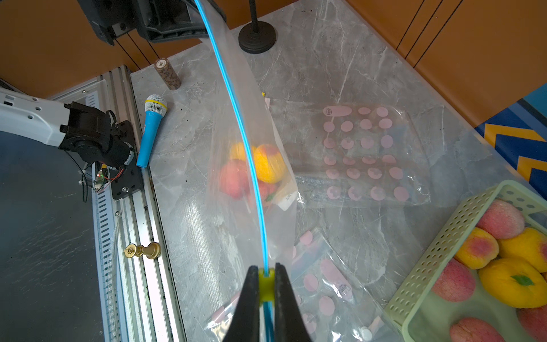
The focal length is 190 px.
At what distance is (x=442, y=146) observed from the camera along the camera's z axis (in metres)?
0.422

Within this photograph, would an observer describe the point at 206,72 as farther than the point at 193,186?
Yes

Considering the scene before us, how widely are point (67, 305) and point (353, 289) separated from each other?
0.556m

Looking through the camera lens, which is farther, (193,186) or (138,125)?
(138,125)

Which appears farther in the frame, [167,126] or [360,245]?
[167,126]

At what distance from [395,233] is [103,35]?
0.495 meters

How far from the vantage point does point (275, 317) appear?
6.6cm

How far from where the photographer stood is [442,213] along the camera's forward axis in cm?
37.6

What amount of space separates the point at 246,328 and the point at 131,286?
1.477 ft

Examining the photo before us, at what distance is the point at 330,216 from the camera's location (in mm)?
393

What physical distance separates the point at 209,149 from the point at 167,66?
237 millimetres

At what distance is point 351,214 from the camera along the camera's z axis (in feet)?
1.280

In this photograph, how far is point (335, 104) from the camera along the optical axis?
0.482 metres

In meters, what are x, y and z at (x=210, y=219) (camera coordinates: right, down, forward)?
(-0.123, 0.105, 0.413)

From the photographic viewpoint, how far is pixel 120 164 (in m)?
0.459

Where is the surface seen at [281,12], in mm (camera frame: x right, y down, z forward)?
(44, -469, 623)

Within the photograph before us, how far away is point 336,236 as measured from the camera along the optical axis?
1.241ft

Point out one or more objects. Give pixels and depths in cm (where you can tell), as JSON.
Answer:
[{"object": "pink peach", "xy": [234, 177]}, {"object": "yellow slider", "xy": [265, 284], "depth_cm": 8.5}]
